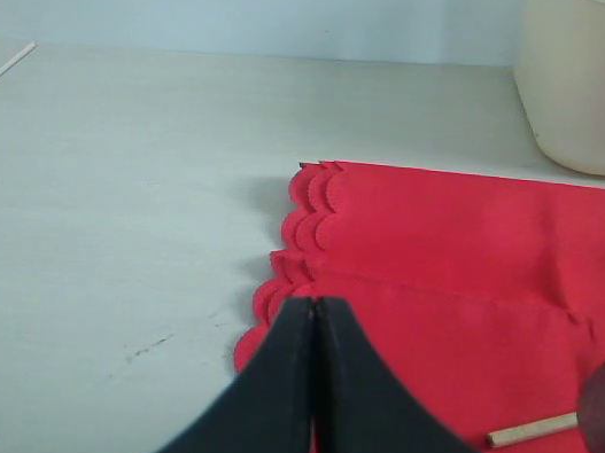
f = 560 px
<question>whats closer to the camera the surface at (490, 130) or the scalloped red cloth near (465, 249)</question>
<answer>The scalloped red cloth near (465, 249).</answer>
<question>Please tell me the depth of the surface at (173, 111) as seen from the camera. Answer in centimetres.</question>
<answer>Around 56.5 centimetres.</answer>
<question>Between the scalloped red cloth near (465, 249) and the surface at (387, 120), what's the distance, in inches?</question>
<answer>8.0 inches or so.</answer>
